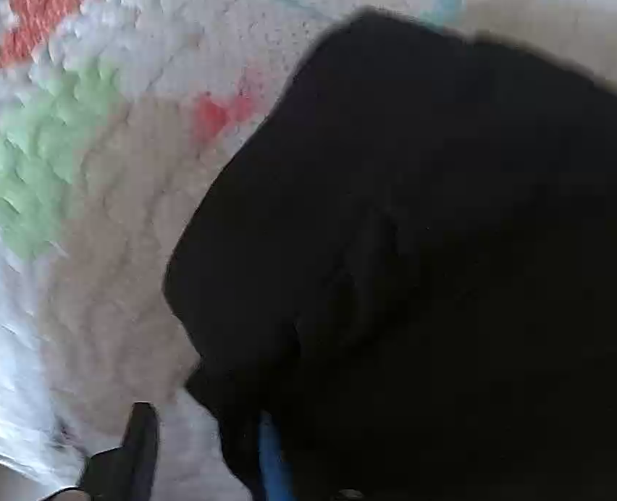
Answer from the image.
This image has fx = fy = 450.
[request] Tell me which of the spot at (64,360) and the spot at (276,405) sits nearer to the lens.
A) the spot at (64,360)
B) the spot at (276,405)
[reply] B)
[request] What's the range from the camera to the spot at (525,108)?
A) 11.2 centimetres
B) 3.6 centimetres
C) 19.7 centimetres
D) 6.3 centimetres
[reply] A)
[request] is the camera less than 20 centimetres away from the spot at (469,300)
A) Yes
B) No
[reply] A)
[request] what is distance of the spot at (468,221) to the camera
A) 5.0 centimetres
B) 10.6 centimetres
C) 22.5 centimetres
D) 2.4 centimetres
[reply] B)
